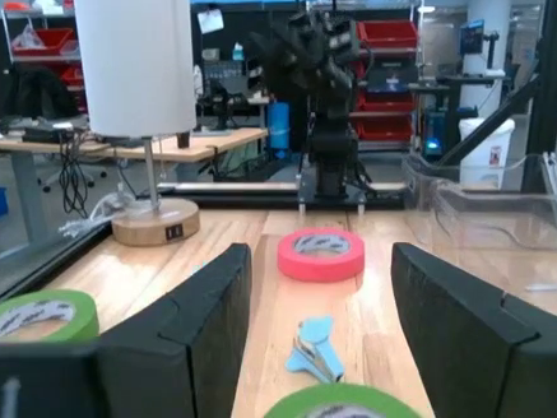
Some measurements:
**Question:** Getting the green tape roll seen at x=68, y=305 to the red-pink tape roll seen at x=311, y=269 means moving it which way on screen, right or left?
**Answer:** right

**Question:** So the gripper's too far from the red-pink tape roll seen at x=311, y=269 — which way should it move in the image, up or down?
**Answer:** down

